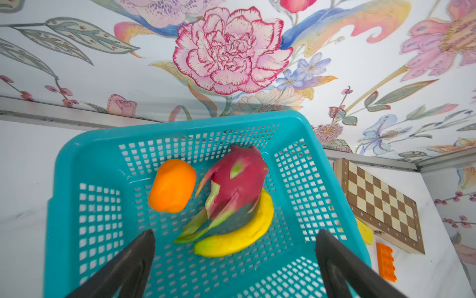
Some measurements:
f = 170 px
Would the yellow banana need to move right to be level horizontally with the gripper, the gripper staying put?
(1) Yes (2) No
(1)

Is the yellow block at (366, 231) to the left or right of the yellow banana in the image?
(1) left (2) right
(2)

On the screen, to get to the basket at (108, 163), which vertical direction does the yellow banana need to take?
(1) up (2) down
(1)

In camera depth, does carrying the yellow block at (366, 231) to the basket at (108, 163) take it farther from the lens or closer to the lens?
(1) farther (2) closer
(2)

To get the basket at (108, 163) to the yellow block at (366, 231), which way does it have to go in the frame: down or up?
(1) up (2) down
(2)

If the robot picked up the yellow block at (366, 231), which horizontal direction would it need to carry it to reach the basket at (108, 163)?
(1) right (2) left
(2)

